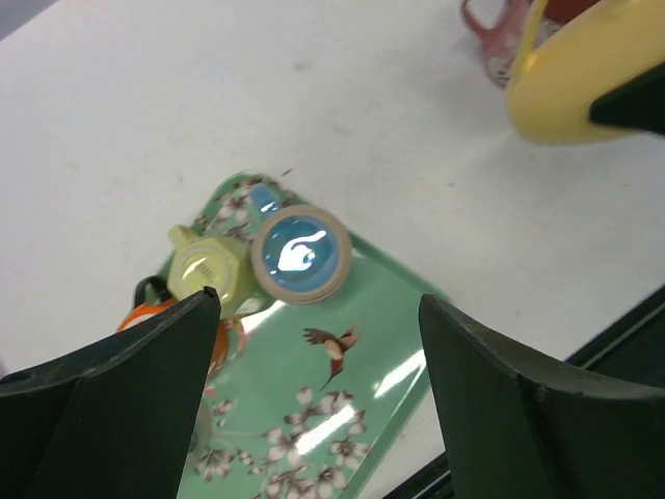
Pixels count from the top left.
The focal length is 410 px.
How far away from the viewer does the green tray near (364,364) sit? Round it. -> approx. 43 cm
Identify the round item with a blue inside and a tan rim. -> It is a small cup with a blue handle, seen from above.
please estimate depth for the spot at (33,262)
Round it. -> approx. 46 cm
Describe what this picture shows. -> Two black gripper fingers reach over a white table where a green tray patterned with flowers and a bird holds a few colourful cups, with a blurry yellow cup and a red one at the upper right.
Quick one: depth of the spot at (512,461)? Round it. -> approx. 7 cm
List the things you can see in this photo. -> A green tray with a flower and bird pattern, several cups in colours such as blue, yellow, orange and red, a white table and black gripper fingers.
